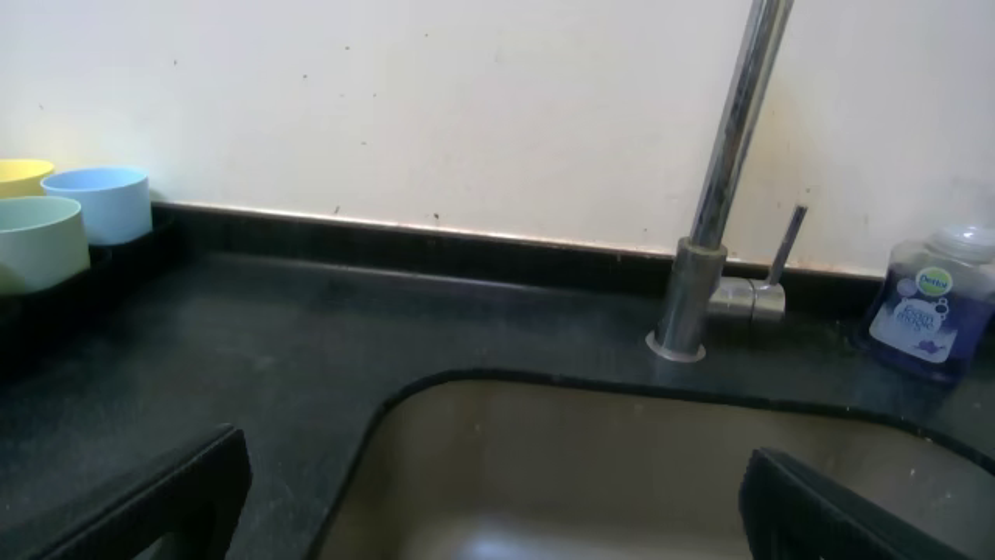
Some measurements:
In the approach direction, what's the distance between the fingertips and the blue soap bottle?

26 cm.

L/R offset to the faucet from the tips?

14 cm right.

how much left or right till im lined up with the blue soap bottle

31 cm right.

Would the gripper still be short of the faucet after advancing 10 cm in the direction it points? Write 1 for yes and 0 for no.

1

